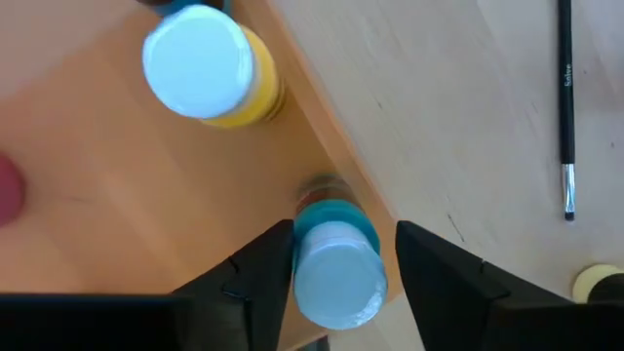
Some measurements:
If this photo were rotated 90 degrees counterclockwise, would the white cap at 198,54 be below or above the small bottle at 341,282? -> below
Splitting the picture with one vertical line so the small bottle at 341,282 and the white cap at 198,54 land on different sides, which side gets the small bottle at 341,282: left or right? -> right
